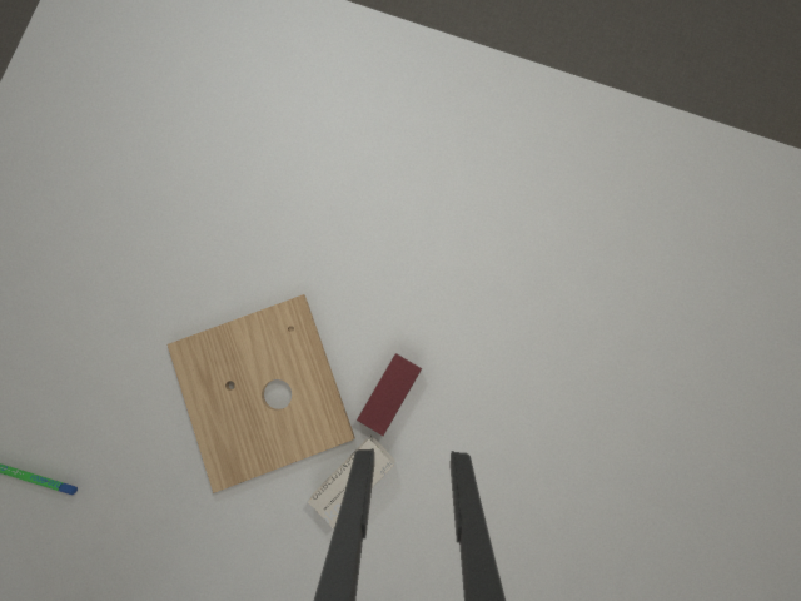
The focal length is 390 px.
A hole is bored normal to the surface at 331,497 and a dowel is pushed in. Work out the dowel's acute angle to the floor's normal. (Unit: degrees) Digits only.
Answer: 0
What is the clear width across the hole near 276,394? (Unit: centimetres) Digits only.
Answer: 3.2
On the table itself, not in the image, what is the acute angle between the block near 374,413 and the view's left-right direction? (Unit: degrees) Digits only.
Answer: 60
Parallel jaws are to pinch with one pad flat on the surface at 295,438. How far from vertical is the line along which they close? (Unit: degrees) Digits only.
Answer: 0
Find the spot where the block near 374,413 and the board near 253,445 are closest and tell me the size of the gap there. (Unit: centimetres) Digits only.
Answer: 1.0
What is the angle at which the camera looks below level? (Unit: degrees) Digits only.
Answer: 84
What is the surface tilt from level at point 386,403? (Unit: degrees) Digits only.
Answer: 0
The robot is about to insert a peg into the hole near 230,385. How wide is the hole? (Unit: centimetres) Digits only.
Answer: 1.0
